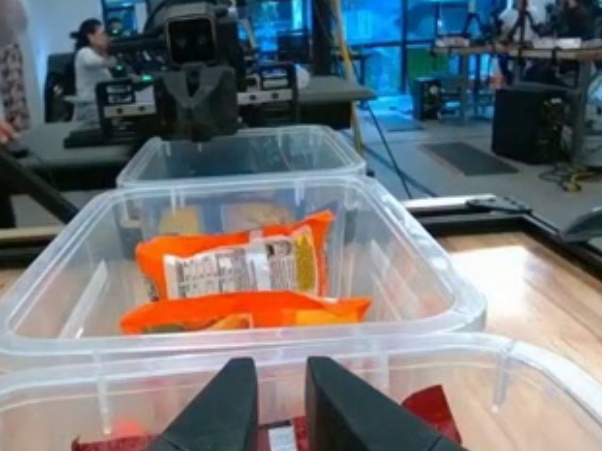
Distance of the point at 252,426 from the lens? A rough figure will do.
The point at 252,426 is at a depth of 8 centimeters.
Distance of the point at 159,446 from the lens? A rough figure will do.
The point at 159,446 is at a depth of 7 centimeters.
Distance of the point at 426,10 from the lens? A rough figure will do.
The point at 426,10 is at a depth of 568 centimeters.
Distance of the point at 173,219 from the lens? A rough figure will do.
The point at 173,219 is at a depth of 44 centimeters.
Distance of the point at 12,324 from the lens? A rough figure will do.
The point at 12,324 is at a depth of 23 centimeters.
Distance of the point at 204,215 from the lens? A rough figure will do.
The point at 204,215 is at a depth of 45 centimeters.
